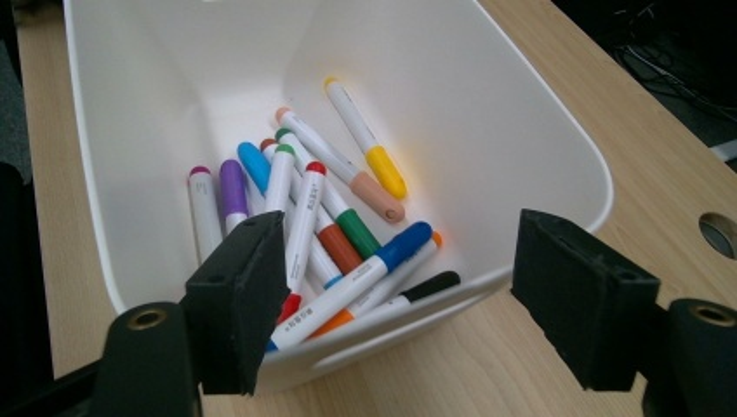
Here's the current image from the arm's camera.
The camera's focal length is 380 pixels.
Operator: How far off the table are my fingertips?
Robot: 15.4 cm
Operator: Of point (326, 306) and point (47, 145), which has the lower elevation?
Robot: point (47, 145)
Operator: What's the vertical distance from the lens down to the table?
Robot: 25.2 cm
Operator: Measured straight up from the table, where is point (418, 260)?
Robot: 1.6 cm
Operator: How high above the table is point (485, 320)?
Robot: 0.0 cm
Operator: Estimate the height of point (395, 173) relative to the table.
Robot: 2.1 cm
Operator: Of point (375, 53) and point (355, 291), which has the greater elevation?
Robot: point (375, 53)
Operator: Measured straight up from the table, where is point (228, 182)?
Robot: 2.1 cm
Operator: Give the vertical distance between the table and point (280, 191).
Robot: 3.2 cm
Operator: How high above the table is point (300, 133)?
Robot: 2.2 cm
